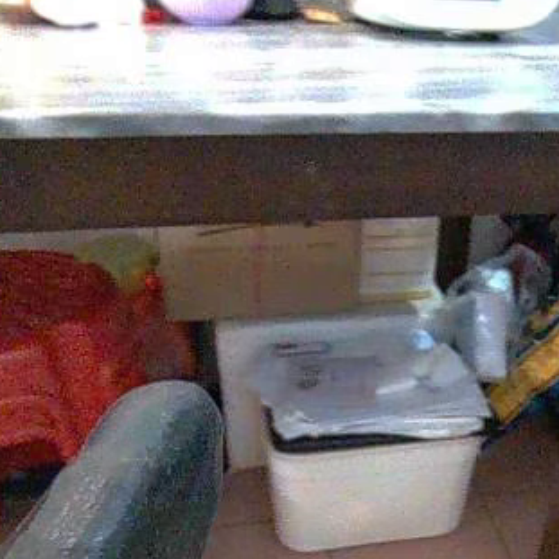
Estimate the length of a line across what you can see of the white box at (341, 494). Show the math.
True size ≈ 29.4 cm
Endpoints: (271, 497), (467, 490)
Size in the image = sqrt((467 - 271)^2 + (497 - 490)^2) = 196 px
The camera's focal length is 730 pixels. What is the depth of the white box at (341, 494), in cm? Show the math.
Depth = focal length * true size / size in the image = 730 * 29.4 / 196 = 109.5 cm
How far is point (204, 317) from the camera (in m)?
1.136
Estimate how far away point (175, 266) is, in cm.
107.9
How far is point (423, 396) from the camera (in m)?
1.043
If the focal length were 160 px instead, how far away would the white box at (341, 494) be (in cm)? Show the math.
Depth = focal length * true size / size in the image = 160 * 29.4 / 196 = 24.0 cm
